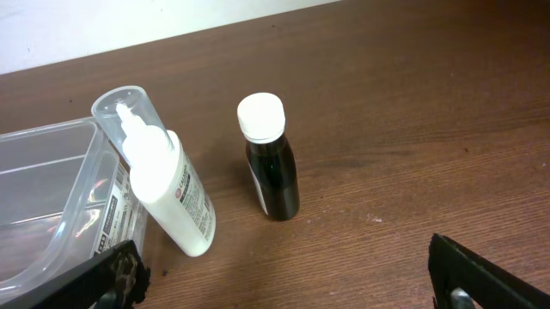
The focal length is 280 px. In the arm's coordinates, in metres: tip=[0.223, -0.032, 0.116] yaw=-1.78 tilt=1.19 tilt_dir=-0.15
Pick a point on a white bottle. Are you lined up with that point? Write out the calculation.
White bottle: at (167, 185)
Where the gripper would land if lowered vertically: below the image
Error right in the image ≈ -0.069 m
Error up in the image ≈ 0.061 m
Image right, in the arm's axes = (cos(yaw), sin(yaw)) = (cos(-1.78), sin(-1.78)) = (-0.208, -0.978)
Image up, in the arm's axes = (-sin(yaw), cos(yaw)) = (0.978, -0.208)
Move = error right * image right + error up * image up = -0.069 * (-0.208, -0.978) + 0.061 * (0.978, -0.208) = (0.074, 0.055) m
Goal = tip + move = (0.223, -0.032) + (0.074, 0.055) = (0.297, 0.023) m
Distance to move = sqrt(0.074^2 + 0.055^2) = 0.092 m
Lined up (within 0.02 m)? 0.092 >= 0.02, so no
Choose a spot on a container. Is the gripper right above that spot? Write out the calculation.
Container: at (71, 209)
Where the gripper would land if lowered vertically: below the image
Error right in the image ≈ -0.124 m
Error up in the image ≈ 0.046 m
Image right, in the arm's axes = (cos(yaw), sin(yaw)) = (cos(-1.78), sin(-1.78)) = (-0.208, -0.978)
Image up, in the arm's axes = (-sin(yaw), cos(yaw)) = (0.978, -0.208)
Move = error right * image right + error up * image up = -0.124 * (-0.208, -0.978) + 0.046 * (0.978, -0.208) = (0.071, 0.112) m
Goal = tip + move = (0.223, -0.032) + (0.071, 0.112) = (0.294, 0.080) m
Distance to move = sqrt(0.071^2 + 0.112^2) = 0.133 m
Lined up (within 0.02 m)? 0.133 >= 0.02, so no
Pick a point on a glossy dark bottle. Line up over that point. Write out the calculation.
Glossy dark bottle: at (270, 155)
Where the gripper would land if lowered vertically: below the image
Error right in the image ≈ -0.009 m
Error up in the image ≈ 0.090 m
Image right, in the arm's axes = (cos(yaw), sin(yaw)) = (cos(-1.78), sin(-1.78)) = (-0.208, -0.978)
Image up, in the arm's axes = (-sin(yaw), cos(yaw)) = (0.978, -0.208)
Move = error right * image right + error up * image up = -0.009 * (-0.208, -0.978) + 0.090 * (0.978, -0.208) = (0.090, -0.010) m
Goal = tip + move = (0.223, -0.032) + (0.090, -0.010) = (0.313, -0.042) m
Distance to move = sqrt(0.090^2 + (-0.010)^2) = 0.091 m
Lined up before the move (within 0.02 m)? 0.091 >= 0.02, so no
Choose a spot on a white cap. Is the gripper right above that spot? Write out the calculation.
White cap: at (260, 112)
Where the gripper would land if lowered vertically: below the image
Error right in the image ≈ -0.011 m
Error up in the image ≈ 0.102 m
Image right, in the arm's axes = (cos(yaw), sin(yaw)) = (cos(-1.78), sin(-1.78)) = (-0.208, -0.978)
Image up, in the arm's axes = (-sin(yaw), cos(yaw)) = (0.978, -0.208)
Move = error right * image right + error up * image up = -0.011 * (-0.208, -0.978) + 0.102 * (0.978, -0.208) = (0.102, -0.010) m
Goal = tip + move = (0.223, -0.032) + (0.102, -0.010) = (0.325, -0.042) m
Distance to move = sqrt(0.102^2 + (-0.010)^2) = 0.102 m
Lined up (within 0.02 m)? 0.102 >= 0.02, so no
